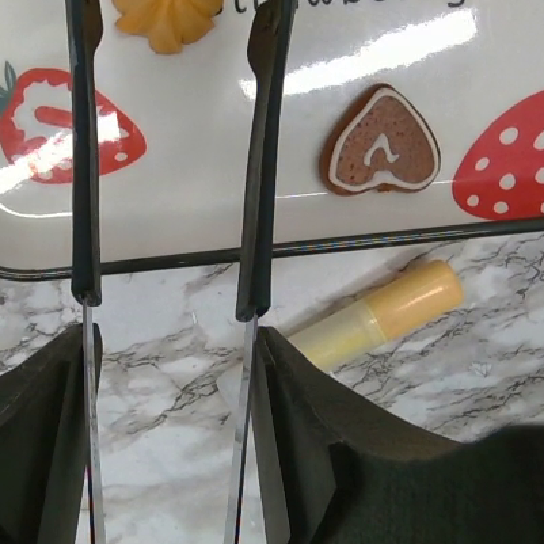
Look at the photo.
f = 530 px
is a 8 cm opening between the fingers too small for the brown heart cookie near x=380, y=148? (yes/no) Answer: no
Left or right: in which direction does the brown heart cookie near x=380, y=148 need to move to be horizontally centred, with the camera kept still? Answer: left
